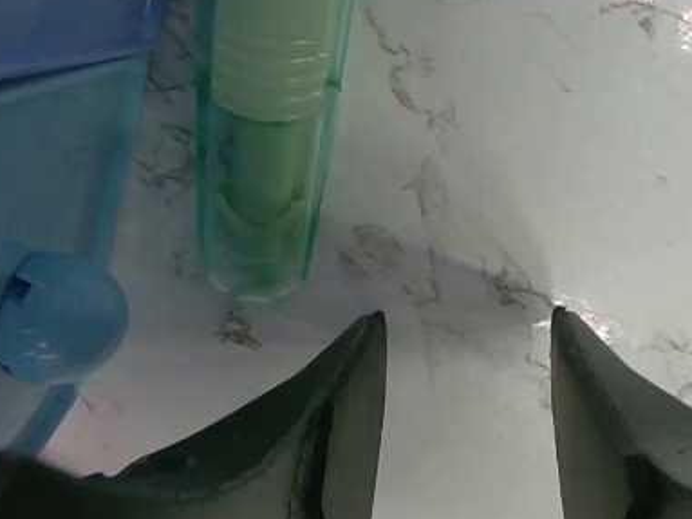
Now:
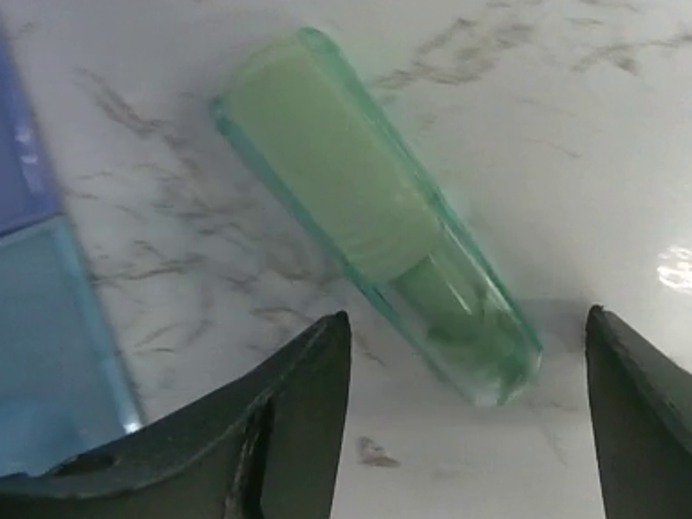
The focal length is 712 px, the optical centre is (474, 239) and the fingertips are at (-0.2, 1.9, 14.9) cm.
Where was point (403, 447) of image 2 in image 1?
[274, 331]
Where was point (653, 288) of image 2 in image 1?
[582, 243]
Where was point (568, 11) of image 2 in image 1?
out of view
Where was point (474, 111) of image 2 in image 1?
[493, 6]
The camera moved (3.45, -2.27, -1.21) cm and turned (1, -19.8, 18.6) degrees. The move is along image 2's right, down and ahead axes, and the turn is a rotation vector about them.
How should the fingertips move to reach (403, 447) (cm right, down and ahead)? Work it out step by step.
Same point in image 1: (274, 331)
Lens distortion: small
Corrected for the turn = (274, 331) rotated by (-1, 19.8, -18.6) degrees = (561, 359)
Disparity in x = 561 - 403 = 158 px
Pixels from centre = 561 - 474 = 87 px
Depth = (focal length · move right - pixels from centre · move ahead) / disparity = (712 · 3.45 - 87 · (-1.21)) / 158 = (2456.4 - (-105.27)) / 158 = 2561.67 / 158 = 16.2 cm
Right of the camera = (x - centre x) · depth / focal length = (403 - 474) · 16.2 / 712 = -1.6 cm
Down from the camera = (y - centre y) · depth / focal length = (447 - 239) · 16.2 / 712 = 4.7 cm
Offset = (right, down, depth) - fingertips = (-1.6, 4.7, 16.2) - (-0.2, 1.9, 14.9) = (-1.4, 2.8, 1.3) cm
Between the fingers? no
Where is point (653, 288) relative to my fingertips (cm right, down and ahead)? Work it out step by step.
Same point in image 1: (582, 243)
Lens distortion: small
Corrected for the turn = (582, 243) rotated by (-1, 19.8, -18.6) degrees = (851, 174)
Disparity in x = 851 - 653 = 198 px
Pixels from centre = 851 - 474 = 377 px
Depth = (focal length · move right - pixels from centre · move ahead) / disparity = (712 · 3.45 - 377 · (-1.21)) / 198 = (2456.4 - (-456.17)) / 198 = 2912.57 / 198 = 14.7 cm
Right of the camera = (x - centre x) · depth / focal length = (653 - 474) · 14.7 / 712 = 3.7 cm
Down from the camera = (y - centre y) · depth / focal length = (288 - 239) · 14.7 / 712 = 1.0 cm
Offset = (right, down, depth) - fingertips = (3.7, 1.0, 14.7) - (-0.2, 1.9, 14.9) = (3.9, -0.9, -0.2) cm
Between the fingers? maybe
